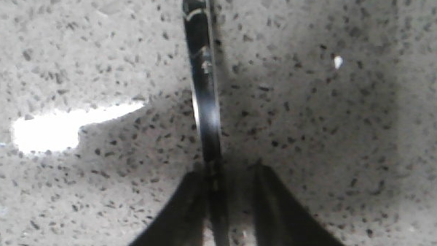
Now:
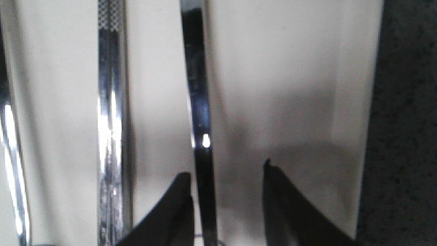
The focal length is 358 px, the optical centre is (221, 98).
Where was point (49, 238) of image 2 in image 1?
out of view
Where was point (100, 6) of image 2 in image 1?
out of view
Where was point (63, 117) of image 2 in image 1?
out of view
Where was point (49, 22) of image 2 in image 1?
out of view
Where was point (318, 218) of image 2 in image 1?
on the gripper
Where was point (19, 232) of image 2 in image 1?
out of view
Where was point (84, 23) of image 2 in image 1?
out of view
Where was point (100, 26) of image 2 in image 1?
out of view
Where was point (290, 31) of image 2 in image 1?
out of view
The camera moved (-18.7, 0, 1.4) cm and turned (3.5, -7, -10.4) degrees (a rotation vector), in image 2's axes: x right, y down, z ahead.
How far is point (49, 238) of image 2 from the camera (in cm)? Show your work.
Same point in image 1: out of view, so can't triangulate
Depth ≈ 14.9 cm
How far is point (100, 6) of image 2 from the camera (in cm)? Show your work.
Same point in image 1: out of view, so can't triangulate
Depth ≈ 12.8 cm
